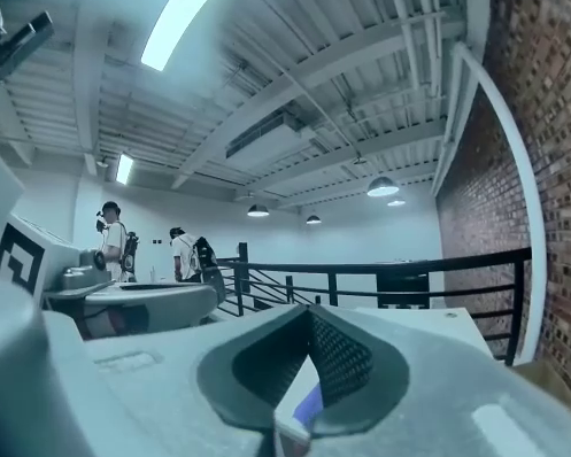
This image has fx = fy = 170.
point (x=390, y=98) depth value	146.5 centimetres.
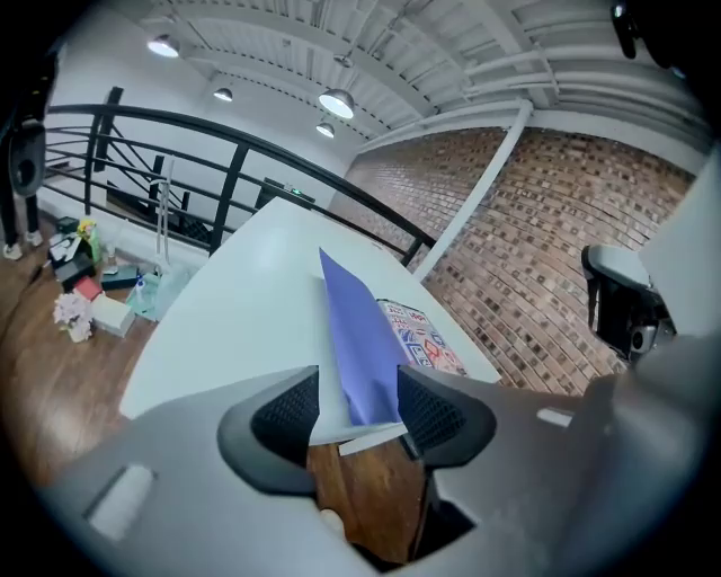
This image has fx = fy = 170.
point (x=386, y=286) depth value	44.2 centimetres.
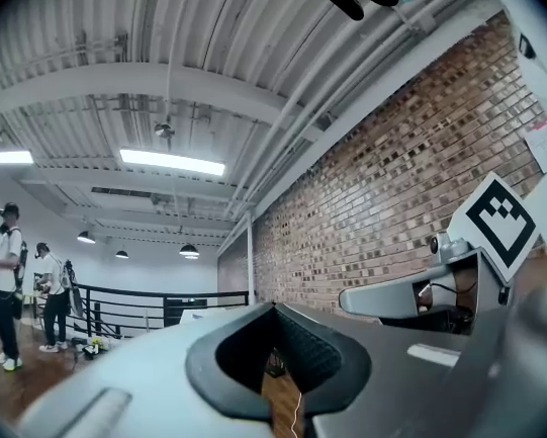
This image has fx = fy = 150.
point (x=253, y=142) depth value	209.2 centimetres.
